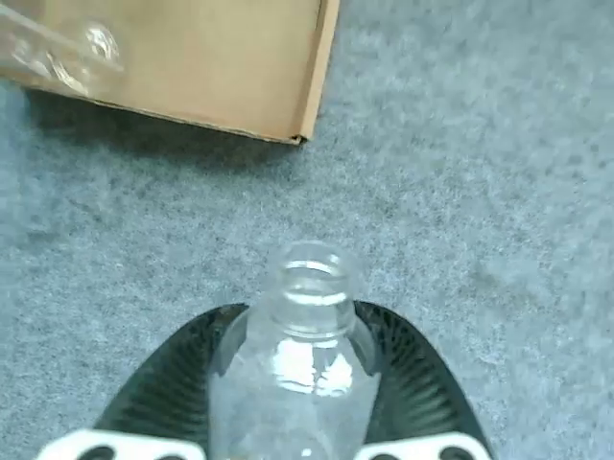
### Pixel x=111, y=349 is less than 10 centimetres from camera, true?
A: Yes
B: No
B: No

### Would pixel x=47, y=272 be more than 16 centimetres from the camera in this shot?
A: Yes
B: No
A: Yes

### How far is pixel x=119, y=358 from where the picture was taken?
A: 38.0 centimetres
B: 25.0 centimetres
C: 57.7 centimetres
B: 25.0 centimetres

